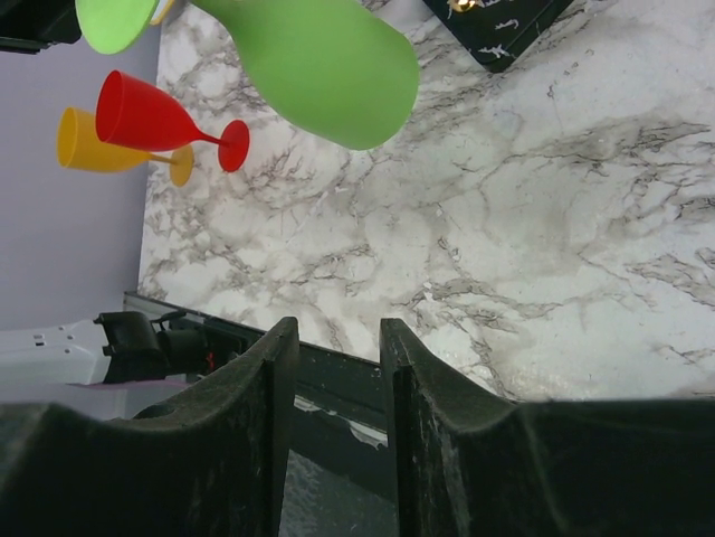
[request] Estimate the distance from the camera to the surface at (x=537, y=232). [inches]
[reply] 13.7 in
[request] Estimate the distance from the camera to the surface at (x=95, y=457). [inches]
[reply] 1.5 in
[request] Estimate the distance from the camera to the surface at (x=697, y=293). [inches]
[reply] 11.0 in
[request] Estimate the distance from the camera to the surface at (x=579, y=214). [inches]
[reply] 12.9 in
